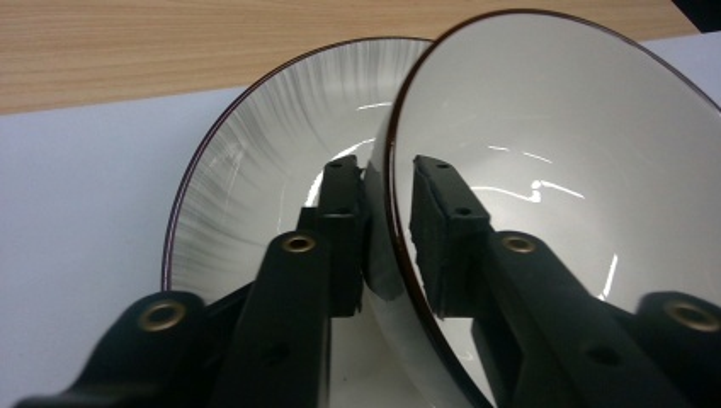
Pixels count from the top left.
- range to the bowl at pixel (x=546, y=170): 15.8 centimetres
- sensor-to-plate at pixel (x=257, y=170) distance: 12.1 centimetres
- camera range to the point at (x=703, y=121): 13.0 centimetres
